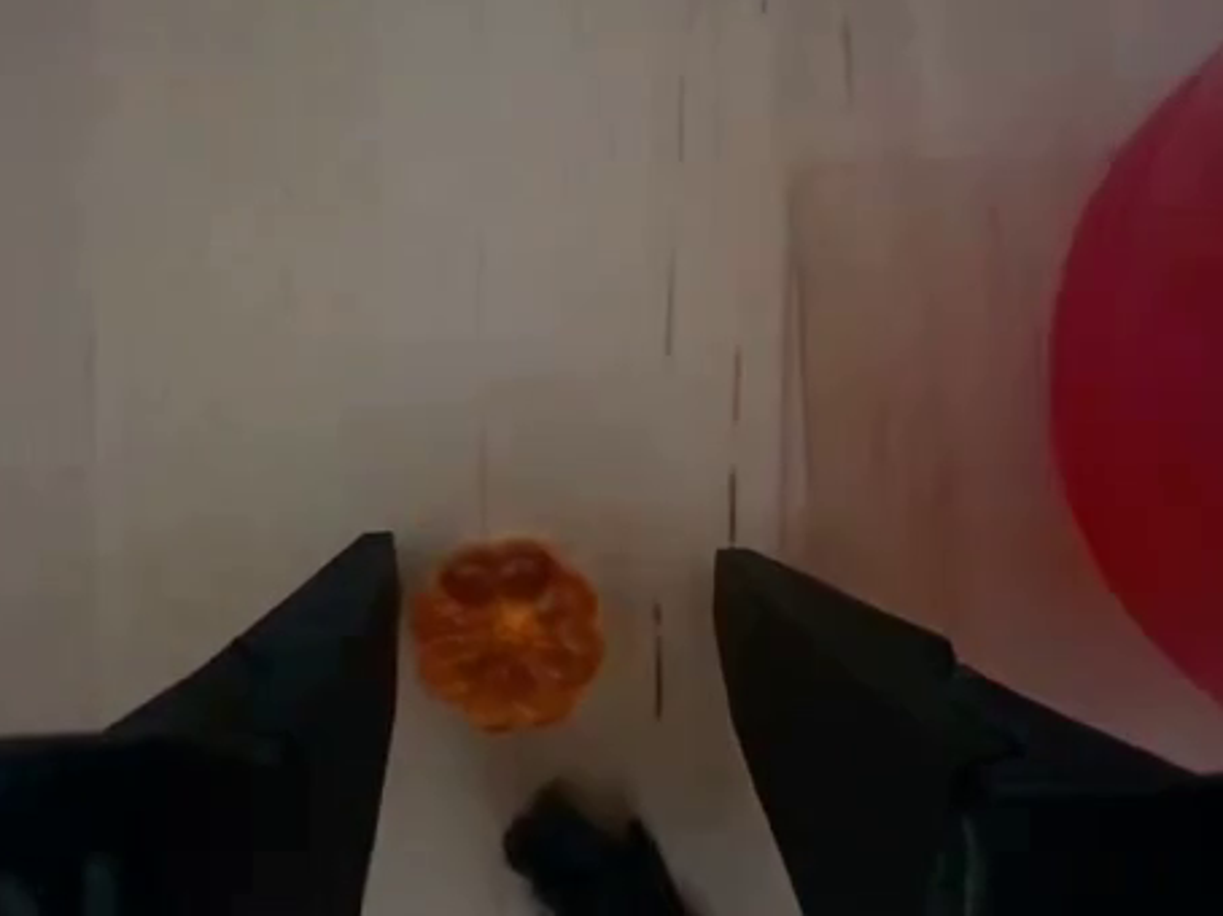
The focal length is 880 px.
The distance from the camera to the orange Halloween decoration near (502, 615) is 11 cm.
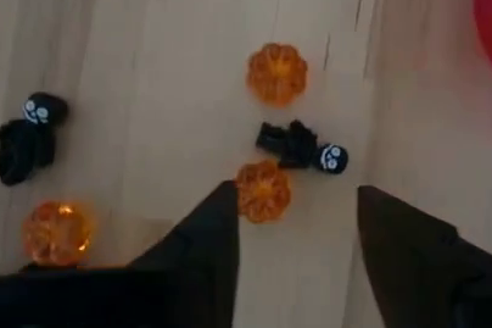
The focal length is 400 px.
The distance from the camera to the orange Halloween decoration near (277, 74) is 15 cm.
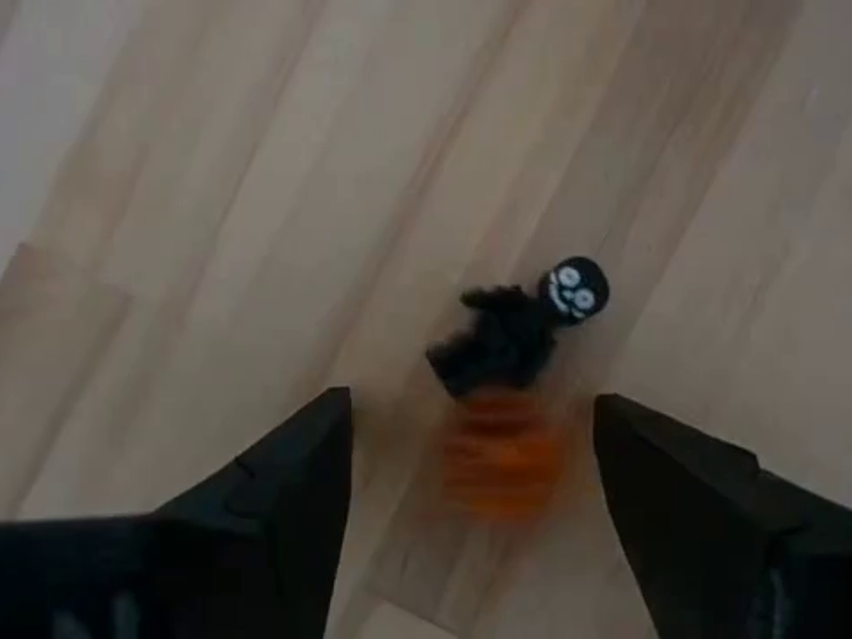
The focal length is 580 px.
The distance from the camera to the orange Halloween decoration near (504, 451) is 11 cm.
